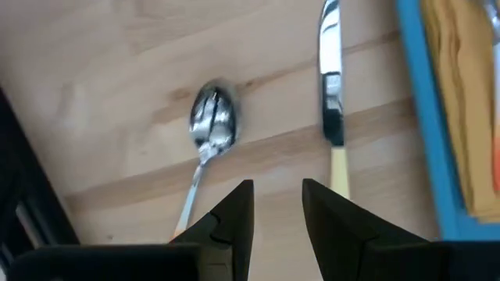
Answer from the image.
<question>To move the knife at pixel [330, 44] onto the spot of the spoon at pixel [214, 119] by the shortest path, which way does it go in the image, right or left?</question>
<answer>left</answer>
<question>In a horizontally flipped copy of this photo, which side would the spoon at pixel [214, 119] be on compared with the knife at pixel [330, 44], right or left?</question>
<answer>right</answer>
<question>Panning which way, right or left, would be a mistake if you want the yellow napkin at pixel [455, 19] centred in the shot?</question>
<answer>left</answer>
